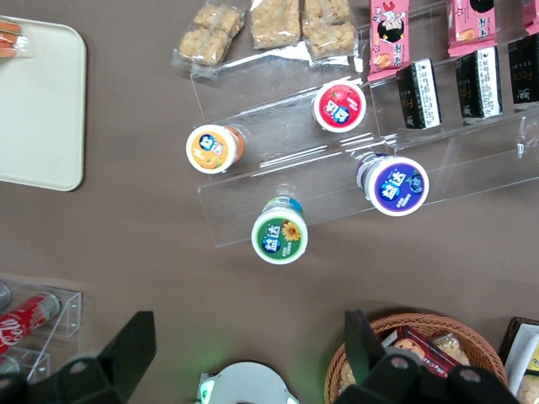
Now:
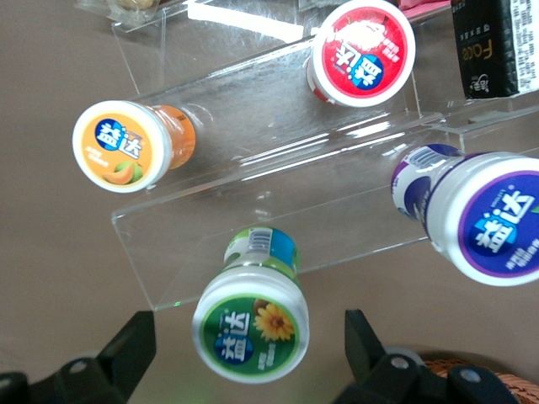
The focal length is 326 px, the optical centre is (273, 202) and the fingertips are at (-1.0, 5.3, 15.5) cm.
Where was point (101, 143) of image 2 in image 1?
[201, 146]
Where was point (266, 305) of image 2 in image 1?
[288, 222]
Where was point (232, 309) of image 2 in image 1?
[271, 224]
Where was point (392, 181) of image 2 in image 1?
[356, 172]
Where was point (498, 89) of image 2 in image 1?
[417, 125]
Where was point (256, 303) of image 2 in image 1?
[283, 221]
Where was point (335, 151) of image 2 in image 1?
[325, 156]
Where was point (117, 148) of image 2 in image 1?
[210, 149]
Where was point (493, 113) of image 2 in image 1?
[417, 137]
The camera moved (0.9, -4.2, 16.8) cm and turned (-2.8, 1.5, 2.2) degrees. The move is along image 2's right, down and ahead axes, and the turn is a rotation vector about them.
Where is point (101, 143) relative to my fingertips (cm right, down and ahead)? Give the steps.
In image 1: (201, 146)
Lens distortion: small
With the camera's turn undone = (201, 146) rotated by (2.8, -1.5, -2.2) degrees = (189, 132)
Shift in x = 189 - 101 = 88 px
Pixels from centre = 189 - 273 = -84 px
Depth = (focal length * move right - pixels from centre * move ahead) / shift = (326 * 0.9 - (-84) * 16.8) / 88 = (293.4 - (-1411.2)) / 88 = 1704.6 / 88 = 19.4 cm
Right of the camera = (x - centre x) * depth / focal length = (101 - 273) * 19.4 / 326 = -10.2 cm
Down from the camera = (y - centre y) * depth / focal length = (143 - 202) * 19.4 / 326 = -3.5 cm
From the fingertips = (right, down, depth) - fingertips = (-10.2, -3.5, 19.4) - (-1.0, 5.3, 15.5) = (-9.2, -8.8, 3.9) cm
Between the fingers? no
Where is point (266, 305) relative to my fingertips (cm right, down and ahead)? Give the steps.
In image 1: (288, 222)
Lens distortion: small
With the camera's turn undone = (288, 222) rotated by (2.8, -1.5, -2.2) degrees = (280, 206)
Shift in y = 206 - 305 = -99 px
Pixels from centre = 206 - 202 = 4 px
Depth = (focal length * move down - pixels from centre * move ahead) / shift = (326 * (-4.2) - 4 * 16.8) / (-99) = (-1369.2 - 67.2) / (-99) = -1436.4 / (-99) = 14.5 cm
Right of the camera = (x - centre x) * depth / focal length = (266 - 273) * 14.5 / 326 = -0.3 cm
Down from the camera = (y - centre y) * depth / focal length = (305 - 202) * 14.5 / 326 = 4.6 cm
From the fingertips = (right, down, depth) - fingertips = (-0.3, 4.6, 14.5) - (-1.0, 5.3, 15.5) = (0.7, -0.7, -1.0) cm
Between the fingers? yes
